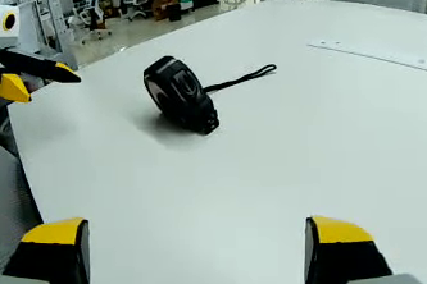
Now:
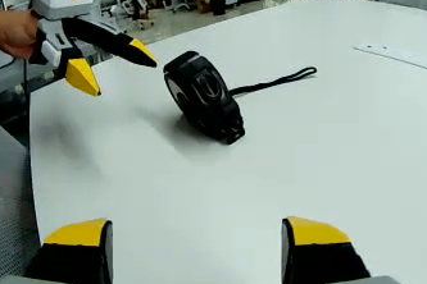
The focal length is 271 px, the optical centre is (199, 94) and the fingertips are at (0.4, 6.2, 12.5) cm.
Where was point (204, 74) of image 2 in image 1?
[182, 75]
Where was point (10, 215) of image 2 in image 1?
[12, 219]
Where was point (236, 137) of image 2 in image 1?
[212, 128]
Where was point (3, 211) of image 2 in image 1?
[5, 216]
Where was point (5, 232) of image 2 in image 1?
[12, 234]
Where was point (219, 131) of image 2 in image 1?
[197, 123]
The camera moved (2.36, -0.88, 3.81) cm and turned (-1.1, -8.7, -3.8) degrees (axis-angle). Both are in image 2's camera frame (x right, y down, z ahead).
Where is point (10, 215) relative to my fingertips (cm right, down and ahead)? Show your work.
Same point in image 1: (12, 219)
Lens distortion: large, but it mostly cancels out here
Without the rotation = (12, 219) rotated by (1.1, 8.7, 3.8) degrees = (62, 192)
Parallax in x = 62 - 10 = 52 px
Pixels from centre = 62 - 199 = -137 px
Depth = (focal length * move right - pixels from centre * move ahead) / parallax = (271 * 2.36 - (-137) * 3.81) / 52 = (639.56 - (-521.97)) / 52 = 1161.53 / 52 = 22.3 cm
Right of the camera: about -20.8 cm
Down from the camera: about 13.3 cm
Offset = (right, down, depth) - fingertips = (-20.8, 13.3, 22.3) - (0.4, 6.2, 12.5) = (-21.2, 7.1, 9.8) cm
Between the fingers? no
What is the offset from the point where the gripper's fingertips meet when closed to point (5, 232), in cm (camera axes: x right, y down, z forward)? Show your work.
Same point in image 1: (12, 234)
Lens distortion: too large to triangulate
Depth by eye: about 18.8 cm
Right of the camera: about -18.9 cm
Down from the camera: about 13.4 cm
Offset = (right, down, depth) - fingertips = (-18.9, 13.4, 18.8) - (0.4, 6.2, 12.5) = (-19.3, 7.2, 6.3) cm
Between the fingers? no
